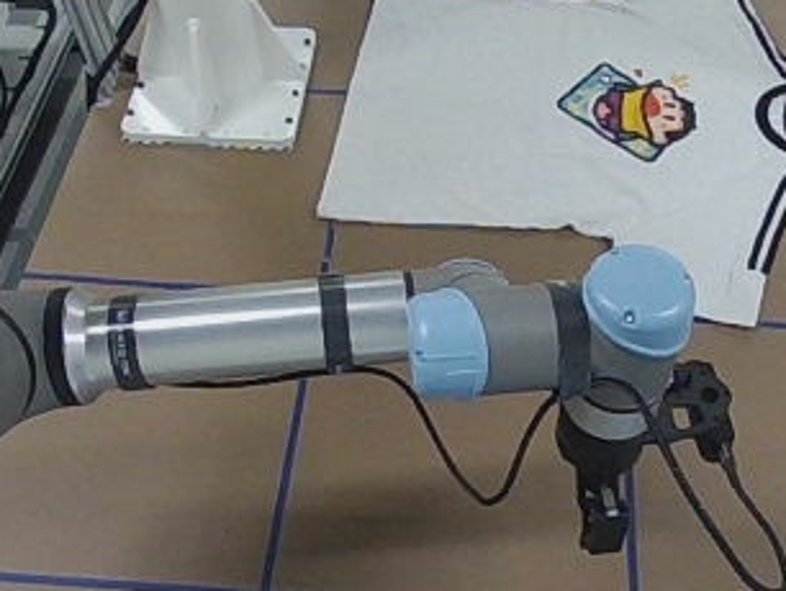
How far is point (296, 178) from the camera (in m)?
1.386
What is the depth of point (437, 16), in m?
1.590
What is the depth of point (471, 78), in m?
1.510
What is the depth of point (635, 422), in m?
0.713
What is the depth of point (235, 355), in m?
0.743
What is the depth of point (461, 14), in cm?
160.3
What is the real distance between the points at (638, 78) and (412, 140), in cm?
38.4
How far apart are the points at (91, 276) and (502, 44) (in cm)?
74.7
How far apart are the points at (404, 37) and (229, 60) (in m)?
0.317
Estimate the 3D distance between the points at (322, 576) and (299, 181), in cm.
60.2
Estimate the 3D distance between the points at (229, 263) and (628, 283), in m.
0.777
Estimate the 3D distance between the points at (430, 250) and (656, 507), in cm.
46.3
